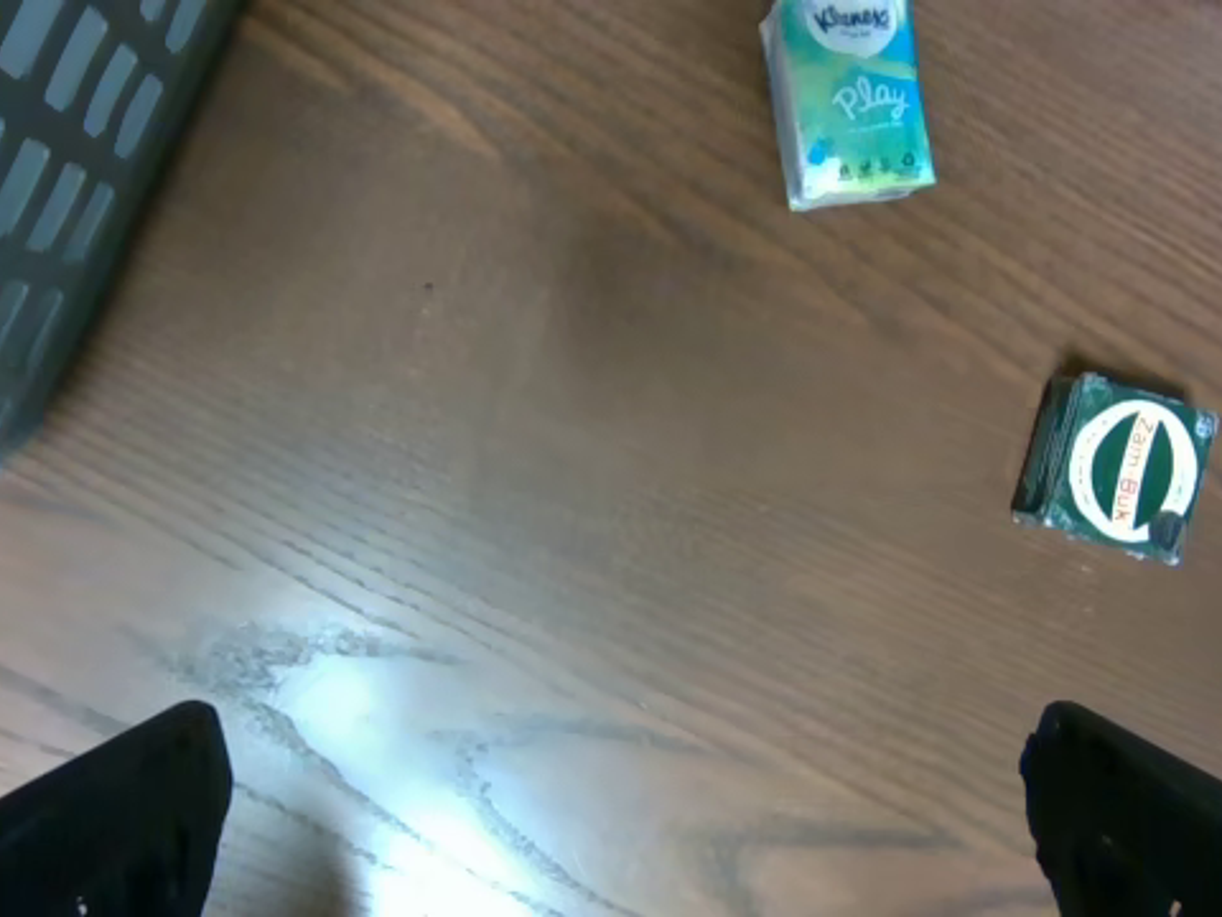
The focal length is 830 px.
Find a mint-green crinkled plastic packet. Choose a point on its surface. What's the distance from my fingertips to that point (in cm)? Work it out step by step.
Where the fingertips would meet: pixel (612, 753), depth ≈ 9.5 cm
Mint-green crinkled plastic packet: pixel (843, 62), depth ≈ 29.9 cm
Forward = object depth - fingertip depth = 29.9 - 9.5 = 20.4 cm
Right of the fingertips ≈ 8.2 cm
Down from the fingertips ≈ -17.9 cm
Straight-line distance = √(forward² + right² + down²) = √(20.4² + 8.2² + (-17.9)²) = 28.4 cm
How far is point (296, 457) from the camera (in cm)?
31.1
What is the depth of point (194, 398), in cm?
30.7
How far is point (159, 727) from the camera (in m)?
0.08
